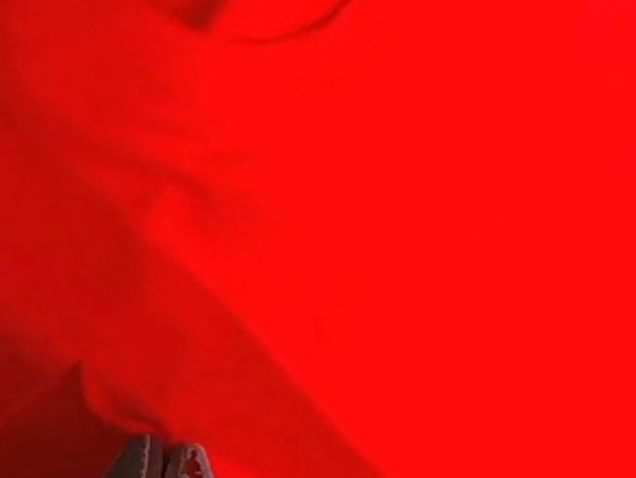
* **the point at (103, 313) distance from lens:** 9.5 inches.
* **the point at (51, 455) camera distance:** 9.0 inches.
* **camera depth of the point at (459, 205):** 12.7 inches.
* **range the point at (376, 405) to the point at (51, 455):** 5.3 inches.
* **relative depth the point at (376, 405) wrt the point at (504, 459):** -2.2 inches.
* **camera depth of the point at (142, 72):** 9.1 inches.
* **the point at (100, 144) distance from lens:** 9.0 inches.
